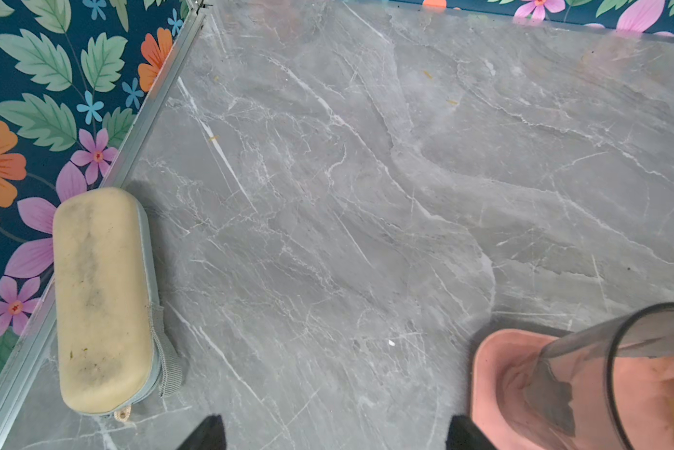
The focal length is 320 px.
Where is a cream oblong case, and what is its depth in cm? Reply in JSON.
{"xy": [117, 358], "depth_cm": 24.1}
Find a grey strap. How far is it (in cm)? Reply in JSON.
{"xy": [172, 374], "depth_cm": 25.9}
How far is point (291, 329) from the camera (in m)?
0.290
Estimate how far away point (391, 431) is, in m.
0.260
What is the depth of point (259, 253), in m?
0.316
